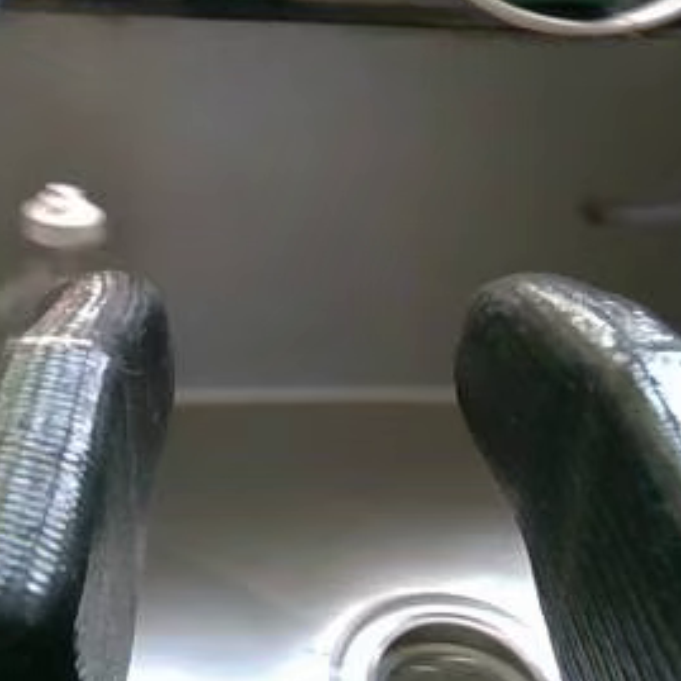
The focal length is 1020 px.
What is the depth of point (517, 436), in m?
0.089
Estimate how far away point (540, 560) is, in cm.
8.6
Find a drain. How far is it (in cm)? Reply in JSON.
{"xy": [436, 674], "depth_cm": 43.7}
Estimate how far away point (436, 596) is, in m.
0.475
